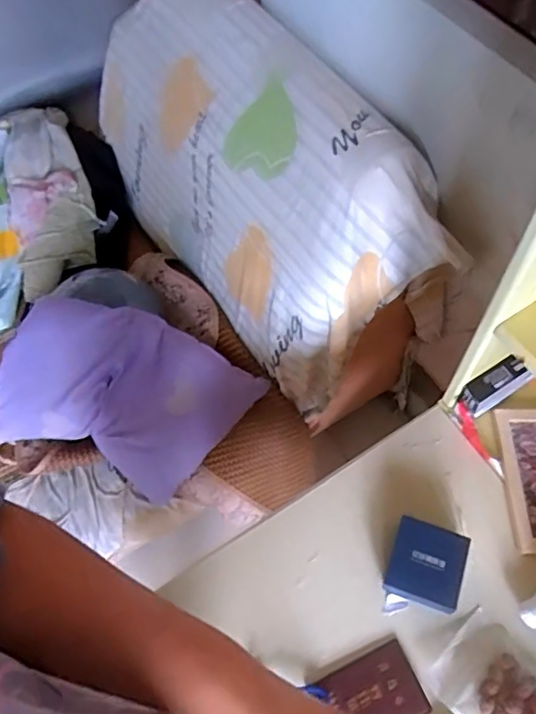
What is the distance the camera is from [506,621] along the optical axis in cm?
58.9

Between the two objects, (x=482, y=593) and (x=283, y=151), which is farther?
(x=283, y=151)

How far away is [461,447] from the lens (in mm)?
689

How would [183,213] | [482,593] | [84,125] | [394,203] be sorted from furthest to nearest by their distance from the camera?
[84,125], [183,213], [394,203], [482,593]

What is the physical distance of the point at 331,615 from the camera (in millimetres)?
622

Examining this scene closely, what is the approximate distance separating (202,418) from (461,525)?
1.716ft

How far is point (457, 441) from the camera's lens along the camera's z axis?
693 mm

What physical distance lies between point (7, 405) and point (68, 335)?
16.2 centimetres

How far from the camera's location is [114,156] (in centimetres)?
131.5

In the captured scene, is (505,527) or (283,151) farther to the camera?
(283,151)

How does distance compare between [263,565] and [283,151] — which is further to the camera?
[283,151]

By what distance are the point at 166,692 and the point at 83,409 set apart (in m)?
0.757

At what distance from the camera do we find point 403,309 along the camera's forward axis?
3.361 feet

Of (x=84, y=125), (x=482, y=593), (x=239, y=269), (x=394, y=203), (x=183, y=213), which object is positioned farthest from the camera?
(x=84, y=125)

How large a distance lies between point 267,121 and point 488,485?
2.092ft

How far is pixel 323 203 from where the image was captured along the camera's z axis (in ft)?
2.751

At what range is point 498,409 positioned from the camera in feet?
2.297

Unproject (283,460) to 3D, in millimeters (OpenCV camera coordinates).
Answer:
(32, 200, 1095)

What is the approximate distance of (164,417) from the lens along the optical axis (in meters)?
1.019

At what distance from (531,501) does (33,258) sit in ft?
3.582

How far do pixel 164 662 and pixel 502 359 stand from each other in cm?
52.0

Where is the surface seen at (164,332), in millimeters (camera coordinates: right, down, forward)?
(-186, -46, 1025)

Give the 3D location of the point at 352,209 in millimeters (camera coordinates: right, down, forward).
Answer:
(127, -221, 819)
